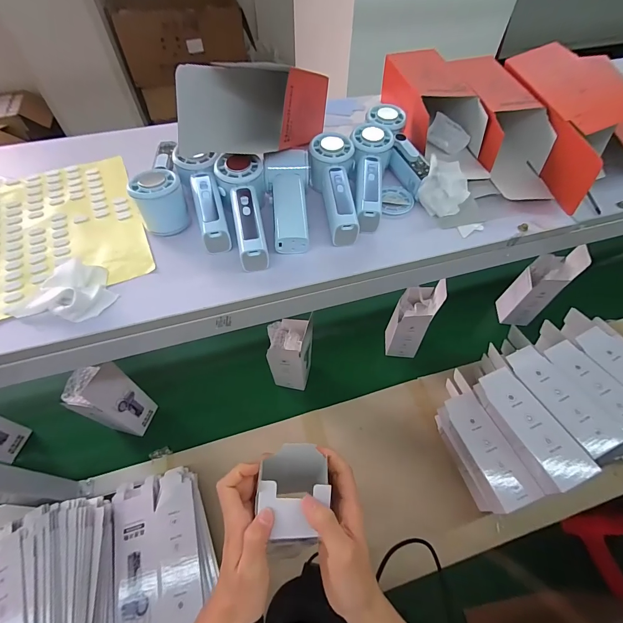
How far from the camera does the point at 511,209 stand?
1.475 feet

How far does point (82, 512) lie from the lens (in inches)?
22.20

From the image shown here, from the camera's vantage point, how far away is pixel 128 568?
554 millimetres

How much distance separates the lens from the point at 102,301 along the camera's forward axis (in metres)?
0.36

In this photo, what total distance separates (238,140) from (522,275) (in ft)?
2.41

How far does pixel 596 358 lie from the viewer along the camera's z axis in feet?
2.00

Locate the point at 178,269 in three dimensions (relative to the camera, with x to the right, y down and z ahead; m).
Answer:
(-0.158, -0.050, 0.395)

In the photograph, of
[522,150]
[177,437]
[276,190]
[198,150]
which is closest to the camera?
[198,150]

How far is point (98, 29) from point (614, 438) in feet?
9.51

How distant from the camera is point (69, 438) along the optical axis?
2.356 feet

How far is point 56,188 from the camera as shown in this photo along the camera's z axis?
464 millimetres

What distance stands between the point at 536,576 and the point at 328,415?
3.871 feet

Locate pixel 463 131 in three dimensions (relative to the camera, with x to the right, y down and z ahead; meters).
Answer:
(0.225, -0.266, 0.493)

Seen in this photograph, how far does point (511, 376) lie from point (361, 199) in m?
0.43

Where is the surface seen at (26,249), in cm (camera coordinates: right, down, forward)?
(-34.5, -7.5, 40.3)

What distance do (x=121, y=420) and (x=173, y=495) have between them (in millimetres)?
179

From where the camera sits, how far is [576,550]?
1.18 meters

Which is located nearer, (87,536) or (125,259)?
(125,259)

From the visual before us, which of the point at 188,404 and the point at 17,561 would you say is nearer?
the point at 17,561

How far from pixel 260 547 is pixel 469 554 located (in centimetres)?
49.7

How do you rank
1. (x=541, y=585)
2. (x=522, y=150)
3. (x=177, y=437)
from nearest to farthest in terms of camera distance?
(x=522, y=150) → (x=177, y=437) → (x=541, y=585)

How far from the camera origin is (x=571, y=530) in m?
1.21

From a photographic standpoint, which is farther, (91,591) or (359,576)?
(91,591)
